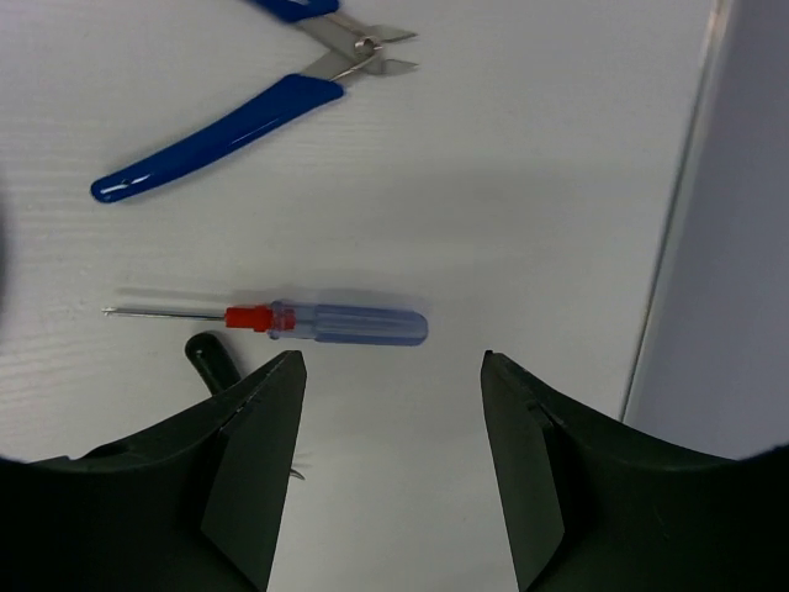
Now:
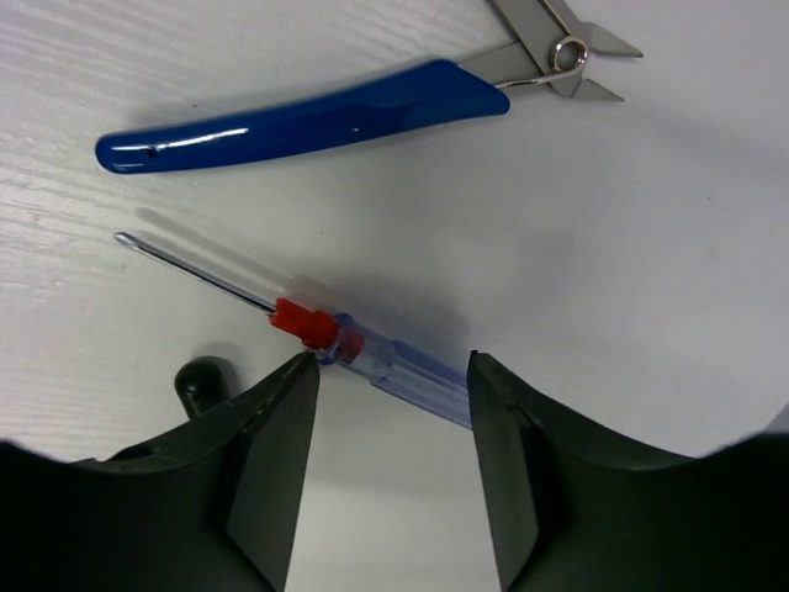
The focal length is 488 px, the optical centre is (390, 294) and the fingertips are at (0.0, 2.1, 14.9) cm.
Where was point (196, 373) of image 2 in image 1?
[198, 341]
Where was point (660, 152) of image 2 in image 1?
[458, 91]
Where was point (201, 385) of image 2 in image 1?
[204, 348]
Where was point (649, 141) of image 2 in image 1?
[447, 86]
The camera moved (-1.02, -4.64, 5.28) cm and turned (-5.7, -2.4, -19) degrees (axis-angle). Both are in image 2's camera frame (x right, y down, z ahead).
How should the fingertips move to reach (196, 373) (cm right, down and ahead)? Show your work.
Same point in image 1: (198, 341)
Lens distortion: small
Corrected for the turn = (198, 341) rotated by (5.7, 2.4, 19) degrees = (224, 232)
Disparity in y = 232 − 373 = -141 px
Pixels from centre = 232 − 294 = -62 px
Depth = (focal length × move down − pixels from centre × move ahead) / disparity = (488 × (-4.64) − (-62) × 5.28) / (-141) = (-2264.32 − (-327.36)) / (-141) = -1936.96 / (-141) = 13.7 cm
Right of the camera = (x − centre x) × depth / focal length = (196 − 390) × 13.7 / 488 = -5.4 cm
Down from the camera = (y − centre y) × depth / focal length = (373 − 294) × 13.7 / 488 = 2.2 cm
From the fingertips = (right, down, depth) − fingertips = (-5.4, 2.2, 13.7) − (0.0, 2.1, 14.9) = (-5.4, 0.1, -1.2) cm
If I closed now, would that point be between the fingertips? no
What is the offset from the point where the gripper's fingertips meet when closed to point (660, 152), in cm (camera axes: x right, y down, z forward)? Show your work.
Same point in image 1: (458, 91)
Lens distortion: small
Corrected for the turn = (458, 91) rotated by (5.7, 2.4, 19) degrees = (557, 69)
Disparity in x = 557 − 660 = -103 px
Pixels from centre = 557 − 390 = 167 px
Depth = (focal length × move right − pixels from centre × move ahead) / disparity = (488 × (-1.02) − 167 × 5.28) / (-103) = (-497.76 − 881.76) / (-103) = -1379.52 / (-103) = 13.4 cm
Right of the camera = (x − centre x) × depth / focal length = (660 − 390) × 13.4 / 488 = 7.4 cm
Down from the camera = (y − centre y) × depth / focal length = (152 − 294) × 13.4 / 488 = -3.9 cm
From the fingertips = (right, down, depth) − fingertips = (7.4, -3.9, 13.4) − (0.0, 2.1, 14.9) = (7.4, -6.0, -1.5) cm
If I closed now, would that point be between the fingertips? no
